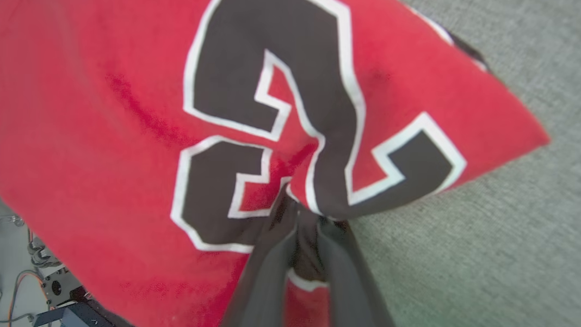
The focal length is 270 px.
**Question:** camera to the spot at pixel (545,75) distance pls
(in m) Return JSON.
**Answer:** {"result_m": 0.075}

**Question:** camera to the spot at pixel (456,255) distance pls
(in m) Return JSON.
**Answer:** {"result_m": 0.085}

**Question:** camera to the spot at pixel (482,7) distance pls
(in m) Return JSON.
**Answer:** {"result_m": 0.080}

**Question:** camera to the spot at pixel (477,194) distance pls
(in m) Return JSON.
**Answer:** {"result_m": 0.082}

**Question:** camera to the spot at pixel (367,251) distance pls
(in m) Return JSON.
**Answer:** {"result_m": 0.094}

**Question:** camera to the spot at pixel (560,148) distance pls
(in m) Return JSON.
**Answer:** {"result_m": 0.074}

